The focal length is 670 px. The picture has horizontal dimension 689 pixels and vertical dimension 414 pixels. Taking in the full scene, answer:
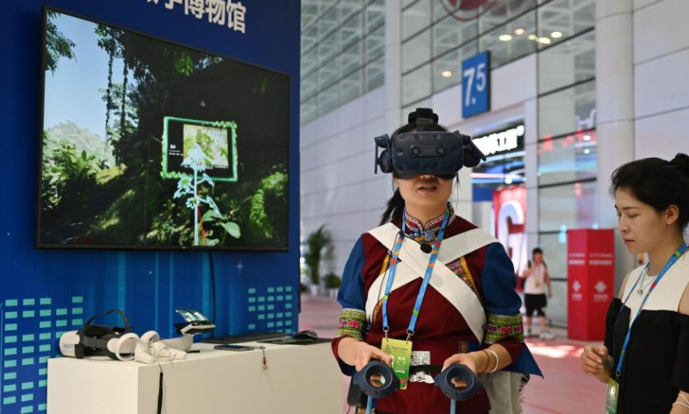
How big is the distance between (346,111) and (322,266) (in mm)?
5566

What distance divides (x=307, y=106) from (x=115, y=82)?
2180cm

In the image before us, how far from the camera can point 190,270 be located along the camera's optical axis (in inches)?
155

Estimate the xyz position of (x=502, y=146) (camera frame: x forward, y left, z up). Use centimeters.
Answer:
(1493, -350, 135)

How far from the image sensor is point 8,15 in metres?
3.16

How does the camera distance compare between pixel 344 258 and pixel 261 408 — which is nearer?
pixel 261 408

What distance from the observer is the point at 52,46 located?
10.6 ft

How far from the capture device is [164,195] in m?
3.71

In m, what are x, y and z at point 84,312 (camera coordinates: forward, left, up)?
(3.40, 1.31, -0.53)

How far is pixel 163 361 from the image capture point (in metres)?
3.05

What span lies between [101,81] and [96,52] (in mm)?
149

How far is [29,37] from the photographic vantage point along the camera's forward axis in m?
3.22

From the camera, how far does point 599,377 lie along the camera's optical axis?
2.23m

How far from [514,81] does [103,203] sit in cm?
1151

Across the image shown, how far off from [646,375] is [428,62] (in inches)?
611

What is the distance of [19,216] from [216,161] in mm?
1151

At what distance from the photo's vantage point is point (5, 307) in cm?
312

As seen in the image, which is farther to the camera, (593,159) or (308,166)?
(308,166)

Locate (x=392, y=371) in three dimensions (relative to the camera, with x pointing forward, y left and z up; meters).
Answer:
(1.67, -0.12, -0.41)

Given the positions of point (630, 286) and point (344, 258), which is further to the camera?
point (344, 258)

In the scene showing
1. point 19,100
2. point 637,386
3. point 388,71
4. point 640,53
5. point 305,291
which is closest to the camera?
point 637,386

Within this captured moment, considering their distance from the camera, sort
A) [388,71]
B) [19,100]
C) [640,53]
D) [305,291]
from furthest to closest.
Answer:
[305,291] > [388,71] > [640,53] > [19,100]

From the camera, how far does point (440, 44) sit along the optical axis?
54.2 feet
